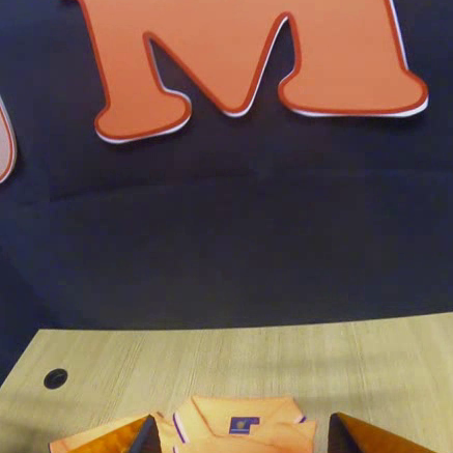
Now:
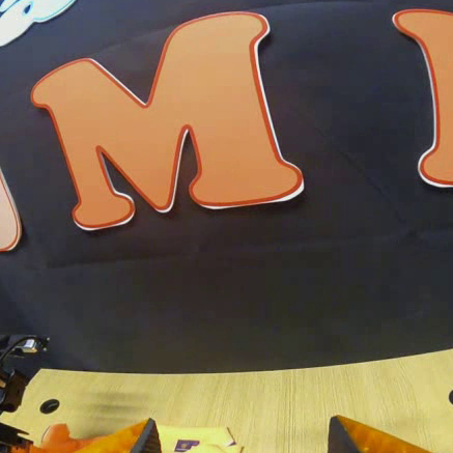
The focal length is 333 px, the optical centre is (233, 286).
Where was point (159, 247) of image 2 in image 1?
[215, 166]
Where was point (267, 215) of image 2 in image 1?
[374, 133]
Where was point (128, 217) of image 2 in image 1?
[179, 122]
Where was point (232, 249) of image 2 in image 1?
[321, 173]
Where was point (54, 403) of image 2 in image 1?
[61, 374]
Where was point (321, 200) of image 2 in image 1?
[437, 126]
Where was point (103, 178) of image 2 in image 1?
[148, 72]
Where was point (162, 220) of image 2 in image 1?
[229, 128]
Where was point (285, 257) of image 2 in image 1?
[384, 188]
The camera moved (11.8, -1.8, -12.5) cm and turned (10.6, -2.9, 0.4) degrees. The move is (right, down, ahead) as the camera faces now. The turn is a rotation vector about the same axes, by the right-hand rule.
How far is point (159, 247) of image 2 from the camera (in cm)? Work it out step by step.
In image 1: (215, 166)
Lens distortion: too large to triangulate
Estimated depth ≈ 51.0 cm
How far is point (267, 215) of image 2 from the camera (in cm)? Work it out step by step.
In image 1: (374, 133)
Lens distortion: too large to triangulate
Estimated depth ≈ 44.3 cm
